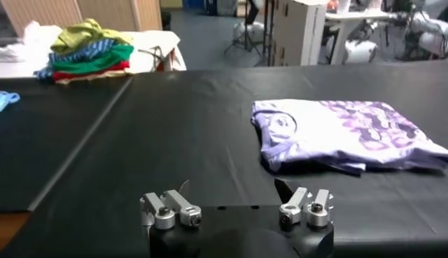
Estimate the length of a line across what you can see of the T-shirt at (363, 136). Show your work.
Actual size ≈ 28.7 cm
Edges: (261, 134), (429, 138)
Apparent size = √((429 − 261)² + (138 − 134)²) = 168 px
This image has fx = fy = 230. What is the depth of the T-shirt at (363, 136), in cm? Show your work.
Distance from the camera = focal length × actual size / apparent size = 230 × 28.7 / 168 = 39.3 cm
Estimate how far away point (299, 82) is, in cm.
63.5
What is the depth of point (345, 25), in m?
1.462
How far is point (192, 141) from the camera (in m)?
0.440
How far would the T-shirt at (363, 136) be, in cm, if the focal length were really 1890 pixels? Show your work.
Distance from the camera = focal length × actual size / apparent size = 1890 × 28.7 / 168 = 322.9 cm
